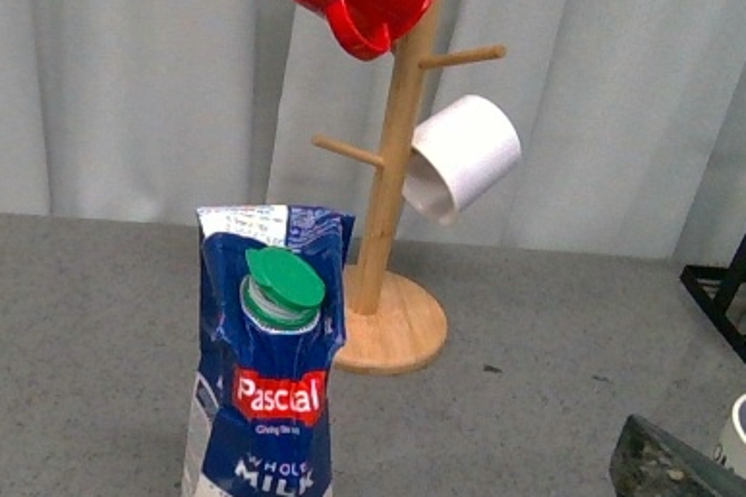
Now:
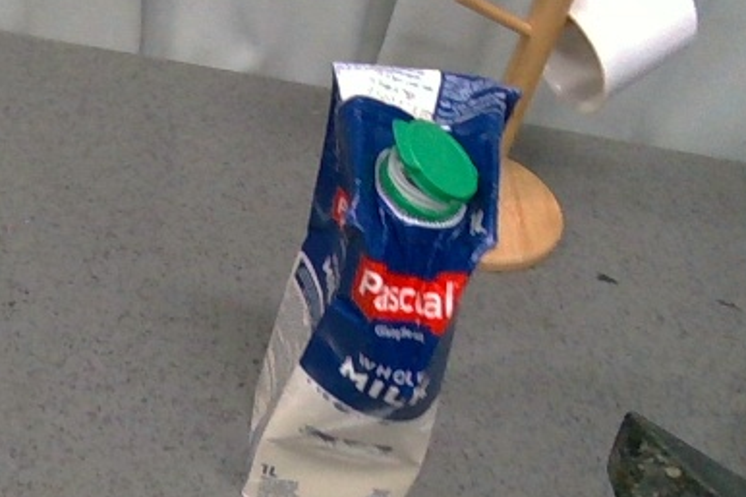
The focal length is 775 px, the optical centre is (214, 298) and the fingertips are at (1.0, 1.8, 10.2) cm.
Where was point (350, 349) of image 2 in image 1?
[239, 450]
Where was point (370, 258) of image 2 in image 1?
[242, 366]
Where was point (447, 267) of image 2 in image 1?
[309, 367]
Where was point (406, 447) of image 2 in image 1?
out of view
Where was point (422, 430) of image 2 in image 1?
out of view
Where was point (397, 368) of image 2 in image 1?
[281, 461]
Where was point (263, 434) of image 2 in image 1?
out of view
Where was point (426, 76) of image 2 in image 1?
[275, 210]
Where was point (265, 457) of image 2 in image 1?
out of view
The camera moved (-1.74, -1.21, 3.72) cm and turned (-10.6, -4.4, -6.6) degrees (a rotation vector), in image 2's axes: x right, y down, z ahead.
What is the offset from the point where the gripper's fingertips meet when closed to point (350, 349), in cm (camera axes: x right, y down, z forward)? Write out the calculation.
Same point in image 1: (239, 450)
Lens distortion: small
Without the rotation = (239, 450) rotated by (10.6, 4.4, 6.6) degrees = (289, 311)
Disparity in x = 289 - 350 = -61 px
Pixels from centre = 289 - 214 = 75 px
Depth = (focal length * move right - pixels from centre * move ahead) / disparity = (775 * (-1.74) - 75 * 3.72) / (-61) = (-1348.5 - 279) / (-61) = -1627.5 / (-61) = 26.7 cm
Right of the camera = (x - centre x) * depth / focal length = (350 - 214) * 26.7 / 775 = 4.7 cm
Down from the camera = (y - centre y) * depth / focal length = (349 - 298) * 26.7 / 775 = 1.8 cm
From the fingertips = (right, down, depth) - fingertips = (4.7, 1.8, 26.7) - (1.0, 1.8, 10.2) = (3.7, 0.0, 16.5) cm
Between the fingers? no
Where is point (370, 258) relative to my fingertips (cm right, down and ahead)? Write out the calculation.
Same point in image 1: (242, 366)
Lens distortion: small
Without the rotation = (242, 366) rotated by (10.6, 4.4, 6.6) degrees = (302, 229)
Disparity in x = 302 - 370 = -68 px
Pixels from centre = 302 - 214 = 88 px
Depth = (focal length * move right - pixels from centre * move ahead) / disparity = (775 * (-1.74) - 88 * 3.72) / (-68) = (-1348.5 - 327.36) / (-68) = -1675.86 / (-68) = 24.6 cm
Right of the camera = (x - centre x) * depth / focal length = (370 - 214) * 24.6 / 775 = 5.0 cm
Down from the camera = (y - centre y) * depth / focal length = (258 - 298) * 24.6 / 775 = -1.3 cm
From the fingertips = (right, down, depth) - fingertips = (5.0, -1.3, 24.6) - (1.0, 1.8, 10.2) = (4.0, -3.1, 14.4) cm
Between the fingers? no
